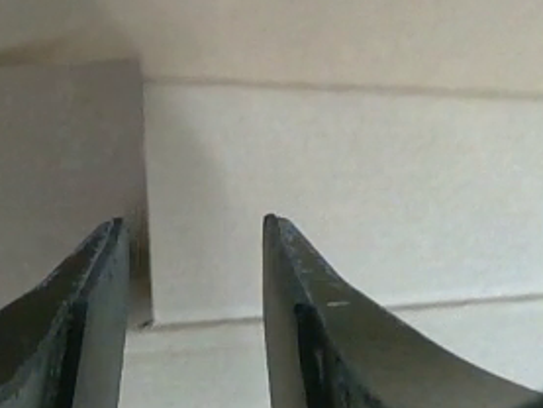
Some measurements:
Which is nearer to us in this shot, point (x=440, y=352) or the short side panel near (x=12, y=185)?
point (x=440, y=352)
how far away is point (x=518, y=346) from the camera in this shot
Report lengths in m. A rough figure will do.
about 0.23 meters
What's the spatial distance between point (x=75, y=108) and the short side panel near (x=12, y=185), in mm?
about 22 millimeters
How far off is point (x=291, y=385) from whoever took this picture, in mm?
about 107 millimeters
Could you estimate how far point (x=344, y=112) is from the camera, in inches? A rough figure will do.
about 8 inches
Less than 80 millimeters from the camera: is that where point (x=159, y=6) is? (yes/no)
no
